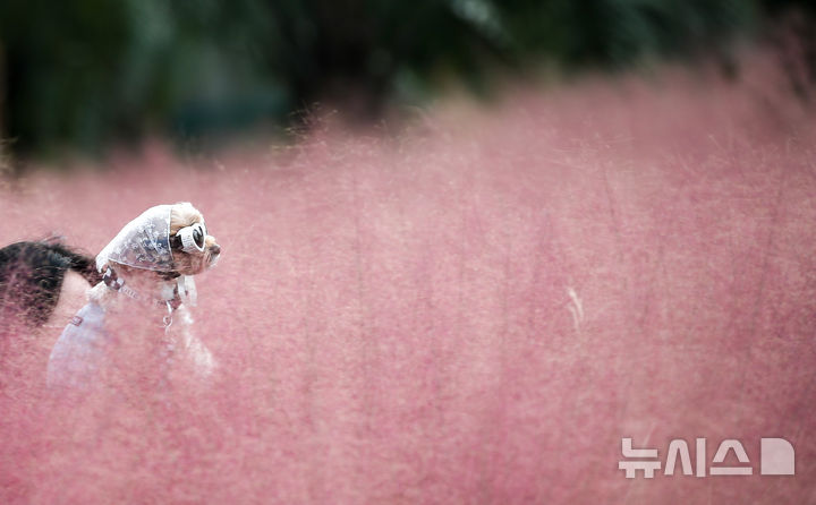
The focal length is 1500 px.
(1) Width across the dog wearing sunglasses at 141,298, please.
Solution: 19 centimeters
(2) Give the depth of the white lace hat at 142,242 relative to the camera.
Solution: 185 centimeters
